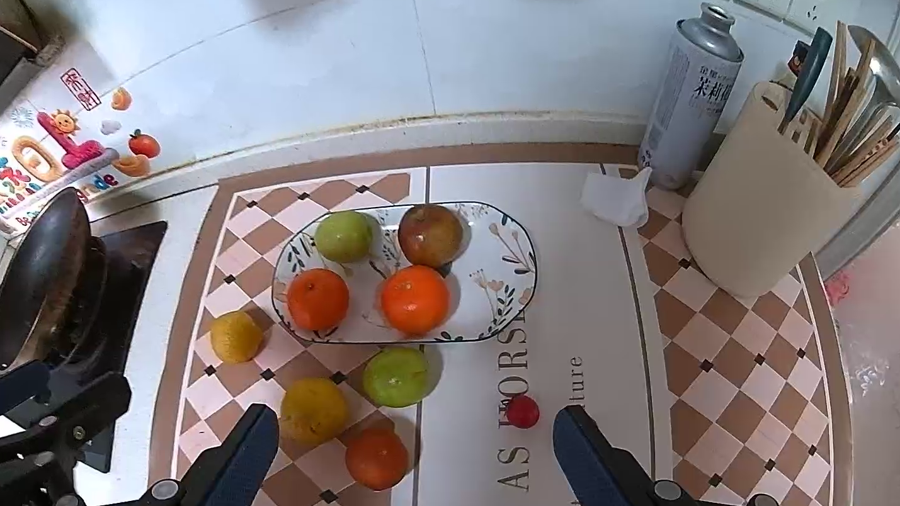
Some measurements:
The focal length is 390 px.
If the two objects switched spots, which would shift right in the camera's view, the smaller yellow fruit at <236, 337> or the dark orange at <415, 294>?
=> The smaller yellow fruit
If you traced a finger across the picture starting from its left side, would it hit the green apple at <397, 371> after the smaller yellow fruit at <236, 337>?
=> Yes
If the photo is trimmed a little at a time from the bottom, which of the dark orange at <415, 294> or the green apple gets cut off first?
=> The green apple
